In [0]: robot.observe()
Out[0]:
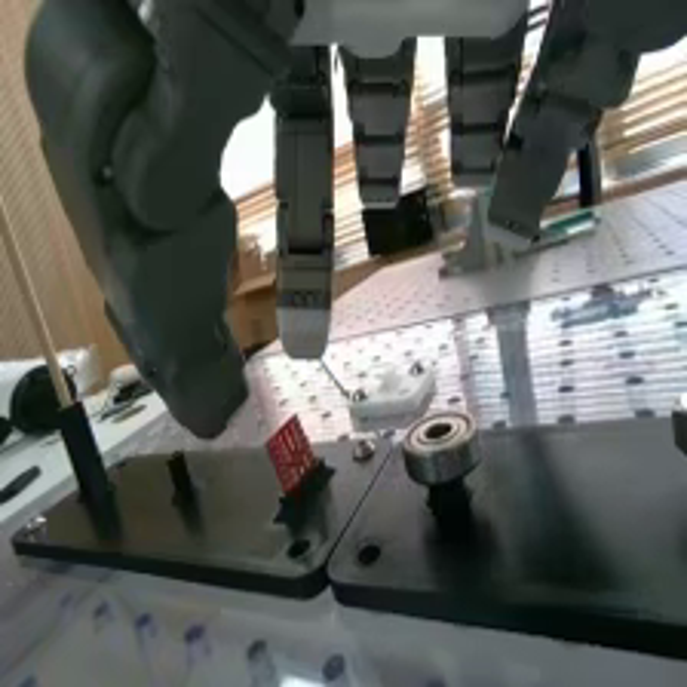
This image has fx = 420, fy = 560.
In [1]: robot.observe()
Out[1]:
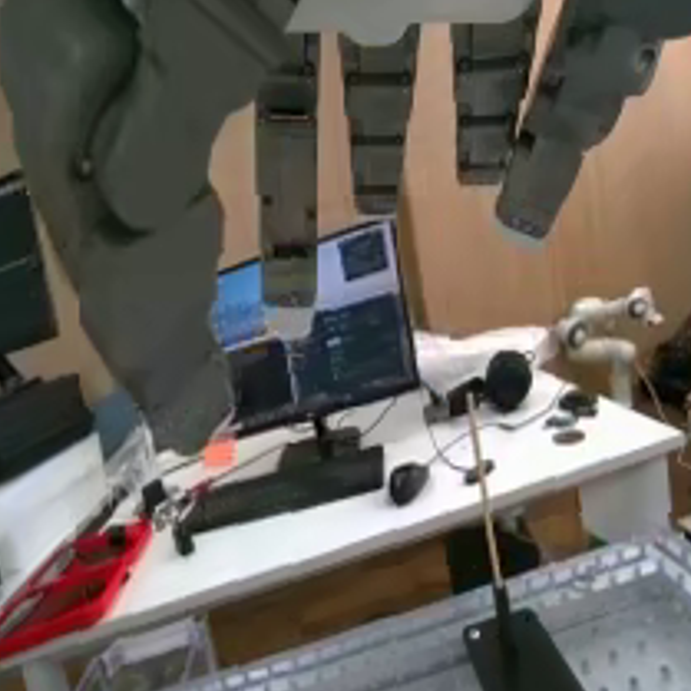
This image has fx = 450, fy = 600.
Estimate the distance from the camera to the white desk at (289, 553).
78.8cm
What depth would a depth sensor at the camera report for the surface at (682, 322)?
288.7cm
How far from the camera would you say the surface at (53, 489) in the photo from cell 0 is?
53.7cm
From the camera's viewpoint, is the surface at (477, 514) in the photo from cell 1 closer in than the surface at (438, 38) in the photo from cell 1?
yes
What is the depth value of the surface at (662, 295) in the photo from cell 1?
285.9cm
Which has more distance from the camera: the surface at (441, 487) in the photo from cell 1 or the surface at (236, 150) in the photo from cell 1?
the surface at (236, 150) in the photo from cell 1
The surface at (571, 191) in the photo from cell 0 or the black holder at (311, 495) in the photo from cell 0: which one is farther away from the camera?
the surface at (571, 191) in the photo from cell 0
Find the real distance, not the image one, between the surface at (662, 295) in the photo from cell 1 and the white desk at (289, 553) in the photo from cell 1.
301.1cm
